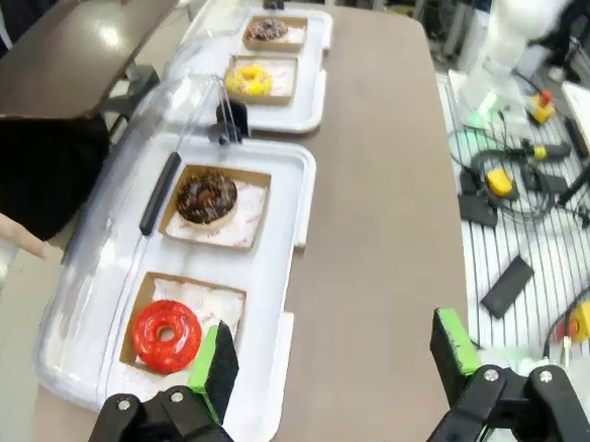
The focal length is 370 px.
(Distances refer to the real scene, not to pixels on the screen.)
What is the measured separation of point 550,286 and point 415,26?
74.9cm

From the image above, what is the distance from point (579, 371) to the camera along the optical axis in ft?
1.321

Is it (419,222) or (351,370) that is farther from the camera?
(419,222)

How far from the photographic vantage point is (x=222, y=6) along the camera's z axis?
600 mm

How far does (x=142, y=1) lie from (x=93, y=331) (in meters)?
0.520

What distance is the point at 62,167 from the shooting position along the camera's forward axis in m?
0.671

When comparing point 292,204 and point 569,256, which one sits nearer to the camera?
point 292,204

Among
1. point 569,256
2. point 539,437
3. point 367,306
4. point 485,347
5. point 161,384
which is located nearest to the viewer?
point 539,437

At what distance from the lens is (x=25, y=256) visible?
143.1 cm

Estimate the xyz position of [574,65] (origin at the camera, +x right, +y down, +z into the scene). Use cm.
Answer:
(244.2, -136.7, 232.6)

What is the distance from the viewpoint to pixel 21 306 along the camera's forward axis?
51.50 inches

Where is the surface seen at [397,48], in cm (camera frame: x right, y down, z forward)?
(24.9, -42.1, 80.5)

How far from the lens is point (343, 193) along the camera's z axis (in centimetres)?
57.4

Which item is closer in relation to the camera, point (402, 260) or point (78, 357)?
point (78, 357)

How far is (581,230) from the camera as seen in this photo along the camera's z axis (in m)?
0.716

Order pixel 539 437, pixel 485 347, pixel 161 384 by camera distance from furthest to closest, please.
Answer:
pixel 485 347, pixel 161 384, pixel 539 437

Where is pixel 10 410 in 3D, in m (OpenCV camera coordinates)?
(-1.220, 0.810, 1.066)

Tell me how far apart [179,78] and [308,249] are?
0.989 feet

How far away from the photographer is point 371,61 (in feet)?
2.527

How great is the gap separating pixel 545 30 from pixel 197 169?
773 mm

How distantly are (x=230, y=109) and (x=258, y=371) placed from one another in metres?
0.398

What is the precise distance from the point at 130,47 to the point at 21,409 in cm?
153.4

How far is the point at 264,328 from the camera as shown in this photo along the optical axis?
1.488 ft
